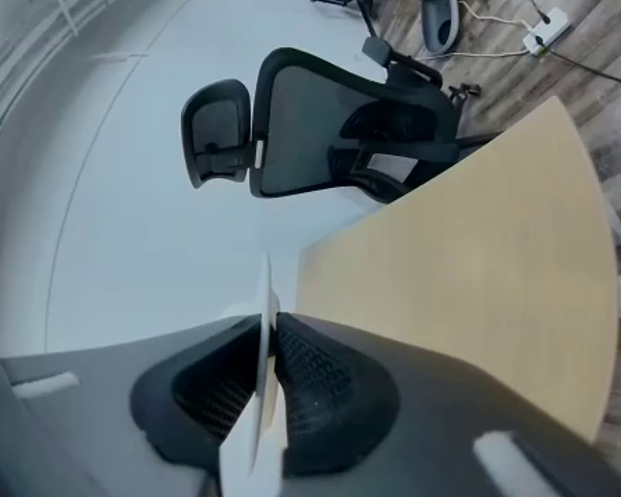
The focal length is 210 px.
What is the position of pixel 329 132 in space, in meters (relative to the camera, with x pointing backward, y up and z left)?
(-0.591, 0.351, -0.067)

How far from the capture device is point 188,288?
88.9cm

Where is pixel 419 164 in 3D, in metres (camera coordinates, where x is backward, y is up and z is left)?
(-0.681, 0.278, -0.393)

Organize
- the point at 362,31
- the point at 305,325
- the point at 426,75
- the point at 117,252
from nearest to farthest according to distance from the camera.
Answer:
the point at 305,325, the point at 426,75, the point at 117,252, the point at 362,31

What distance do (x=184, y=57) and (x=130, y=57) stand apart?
1.807 feet

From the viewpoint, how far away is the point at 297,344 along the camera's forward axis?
9.4 centimetres

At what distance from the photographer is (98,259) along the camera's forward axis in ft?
2.549

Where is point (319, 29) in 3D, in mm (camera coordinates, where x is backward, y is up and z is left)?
(-1422, 2097, -187)

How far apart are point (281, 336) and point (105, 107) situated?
1.870 metres

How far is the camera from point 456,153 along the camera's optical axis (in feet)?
2.139

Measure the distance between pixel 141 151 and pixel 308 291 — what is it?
1.203 meters

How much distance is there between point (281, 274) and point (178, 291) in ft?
1.632

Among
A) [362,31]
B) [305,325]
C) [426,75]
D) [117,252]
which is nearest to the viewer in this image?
[305,325]

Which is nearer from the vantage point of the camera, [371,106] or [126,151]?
[371,106]

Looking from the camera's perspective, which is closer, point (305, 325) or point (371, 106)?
point (305, 325)

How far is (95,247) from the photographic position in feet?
2.551

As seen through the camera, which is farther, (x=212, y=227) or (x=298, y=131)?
(x=212, y=227)

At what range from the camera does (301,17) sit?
1416 millimetres

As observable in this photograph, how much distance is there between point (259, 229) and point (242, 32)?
5.954 ft

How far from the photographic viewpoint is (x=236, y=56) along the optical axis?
1.141 m

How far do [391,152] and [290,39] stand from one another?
5.502ft

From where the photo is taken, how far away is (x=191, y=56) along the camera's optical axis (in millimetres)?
1050

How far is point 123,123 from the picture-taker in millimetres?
874
